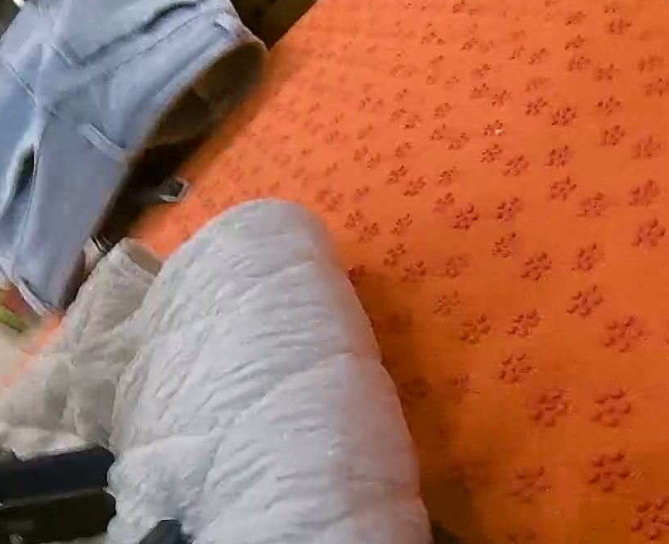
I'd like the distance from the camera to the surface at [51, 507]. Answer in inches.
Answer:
7.6 in from the camera.
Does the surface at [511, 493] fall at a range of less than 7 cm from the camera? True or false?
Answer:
false
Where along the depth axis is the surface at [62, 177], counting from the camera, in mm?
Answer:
Around 530 mm.
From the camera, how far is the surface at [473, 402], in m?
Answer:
Maybe 0.201 m.
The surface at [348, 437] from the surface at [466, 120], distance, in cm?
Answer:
Around 22.1 cm, point to point.
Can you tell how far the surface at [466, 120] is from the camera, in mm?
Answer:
The surface at [466, 120] sits about 305 mm away.
